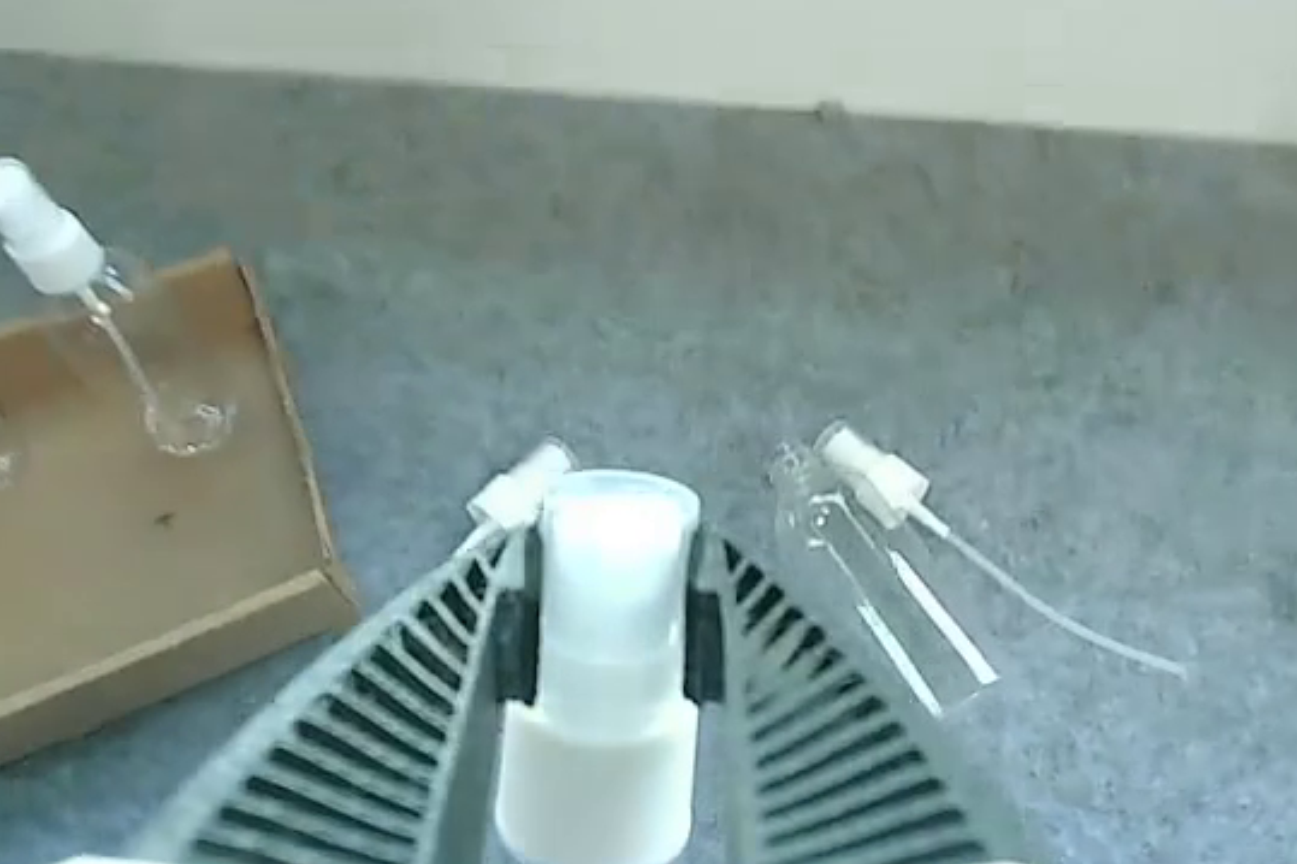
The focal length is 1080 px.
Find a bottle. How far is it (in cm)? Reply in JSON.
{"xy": [128, 338], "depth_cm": 37.4}
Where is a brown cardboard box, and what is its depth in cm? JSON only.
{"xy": [128, 573], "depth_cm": 40.4}
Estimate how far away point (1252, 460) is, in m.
0.416
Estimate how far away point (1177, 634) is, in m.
0.382
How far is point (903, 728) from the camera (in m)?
0.092
